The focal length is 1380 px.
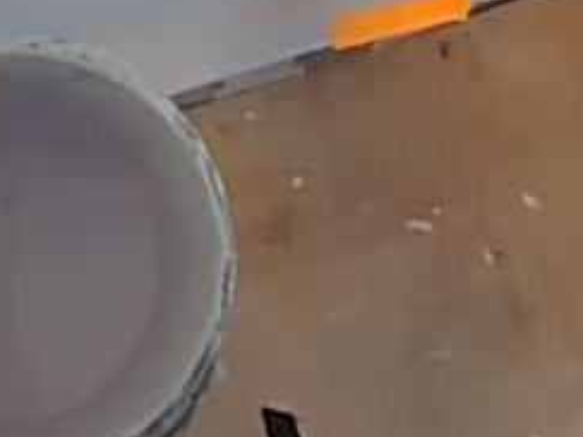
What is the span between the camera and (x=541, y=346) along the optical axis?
6.025ft

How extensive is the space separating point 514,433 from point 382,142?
0.426 metres

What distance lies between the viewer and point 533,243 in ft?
5.979

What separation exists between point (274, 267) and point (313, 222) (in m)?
0.079

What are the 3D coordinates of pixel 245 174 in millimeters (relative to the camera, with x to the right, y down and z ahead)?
(-59, -58, 1788)

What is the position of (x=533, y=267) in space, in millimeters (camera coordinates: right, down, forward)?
(318, 65, 1826)

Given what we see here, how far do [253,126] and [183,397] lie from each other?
1.228m

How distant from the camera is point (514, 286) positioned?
1.836 metres

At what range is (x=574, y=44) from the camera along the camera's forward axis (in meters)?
1.805

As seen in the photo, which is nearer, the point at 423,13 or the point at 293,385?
the point at 423,13

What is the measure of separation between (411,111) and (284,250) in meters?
0.248

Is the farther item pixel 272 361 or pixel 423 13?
pixel 272 361

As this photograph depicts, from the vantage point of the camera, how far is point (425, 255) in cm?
183.5

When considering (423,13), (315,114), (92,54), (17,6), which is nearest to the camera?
(92,54)

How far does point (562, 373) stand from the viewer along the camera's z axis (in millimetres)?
1835

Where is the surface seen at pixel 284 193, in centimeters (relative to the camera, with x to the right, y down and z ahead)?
(-1.0, -3.3, 180.9)

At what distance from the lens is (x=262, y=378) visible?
181.4cm

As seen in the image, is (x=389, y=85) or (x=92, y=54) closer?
(x=92, y=54)

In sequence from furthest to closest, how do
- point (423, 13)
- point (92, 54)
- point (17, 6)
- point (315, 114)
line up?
point (315, 114), point (423, 13), point (17, 6), point (92, 54)

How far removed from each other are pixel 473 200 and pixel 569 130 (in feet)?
0.502

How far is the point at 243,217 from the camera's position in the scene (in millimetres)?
1793

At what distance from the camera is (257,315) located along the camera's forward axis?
5.952 ft

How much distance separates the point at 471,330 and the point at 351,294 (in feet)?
0.551
